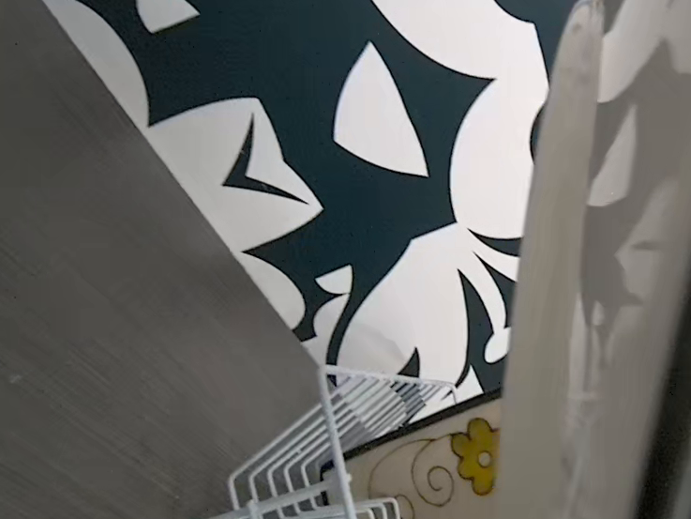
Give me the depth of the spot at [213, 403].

Somewhere near 46.2 centimeters.

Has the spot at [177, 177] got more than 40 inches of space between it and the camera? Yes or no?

no

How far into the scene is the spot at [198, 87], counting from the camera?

Approximately 51.9 centimeters.

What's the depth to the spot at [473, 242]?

60.5 centimeters from the camera.

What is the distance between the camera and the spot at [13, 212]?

The spot at [13, 212] sits about 36.6 centimeters away.

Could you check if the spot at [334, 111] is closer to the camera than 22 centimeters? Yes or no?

no

